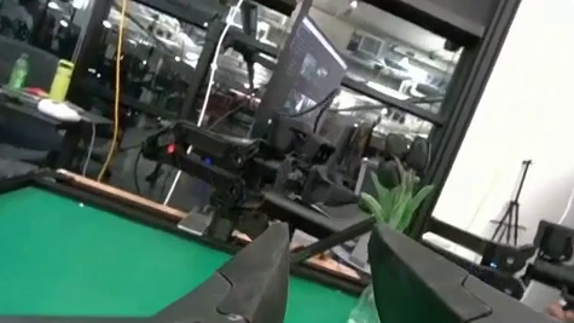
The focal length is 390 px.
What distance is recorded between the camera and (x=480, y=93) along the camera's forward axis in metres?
0.781

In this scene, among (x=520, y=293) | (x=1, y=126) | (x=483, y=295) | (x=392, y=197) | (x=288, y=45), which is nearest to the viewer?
(x=483, y=295)

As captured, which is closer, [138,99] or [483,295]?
[483,295]

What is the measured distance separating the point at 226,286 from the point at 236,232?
747mm

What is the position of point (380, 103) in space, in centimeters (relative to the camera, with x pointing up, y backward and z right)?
(51.7, -350.4, 83.3)

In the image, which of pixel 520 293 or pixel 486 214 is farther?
pixel 486 214

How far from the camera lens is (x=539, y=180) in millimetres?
3129

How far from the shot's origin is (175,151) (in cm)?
82.2

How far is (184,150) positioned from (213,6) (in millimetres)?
3148

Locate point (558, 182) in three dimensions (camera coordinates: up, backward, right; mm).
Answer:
(-165, -3083, 2192)

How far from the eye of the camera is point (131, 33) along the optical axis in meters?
3.552

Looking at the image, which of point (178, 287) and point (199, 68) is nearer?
point (178, 287)

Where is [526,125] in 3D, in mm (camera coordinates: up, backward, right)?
(293, -3113, 1932)

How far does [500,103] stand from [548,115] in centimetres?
36.1

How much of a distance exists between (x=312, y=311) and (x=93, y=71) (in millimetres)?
3472

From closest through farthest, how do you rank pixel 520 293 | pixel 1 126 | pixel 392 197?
pixel 392 197 → pixel 520 293 → pixel 1 126

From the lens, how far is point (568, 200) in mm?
3070

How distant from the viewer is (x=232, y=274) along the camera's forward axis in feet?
0.242

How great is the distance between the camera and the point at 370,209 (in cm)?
56.8

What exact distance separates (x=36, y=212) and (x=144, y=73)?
10.545 feet

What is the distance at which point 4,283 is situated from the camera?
0.440m

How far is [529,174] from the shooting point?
314.5 cm

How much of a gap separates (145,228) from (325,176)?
36.1 cm
